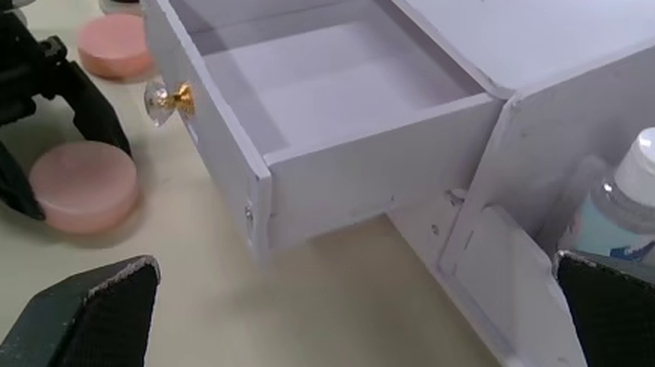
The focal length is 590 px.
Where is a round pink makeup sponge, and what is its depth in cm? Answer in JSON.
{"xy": [84, 183], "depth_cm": 30.6}
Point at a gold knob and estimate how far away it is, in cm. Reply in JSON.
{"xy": [164, 104], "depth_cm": 23.7}
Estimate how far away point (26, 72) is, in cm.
30.6
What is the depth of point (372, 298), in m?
0.284
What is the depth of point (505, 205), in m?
0.244
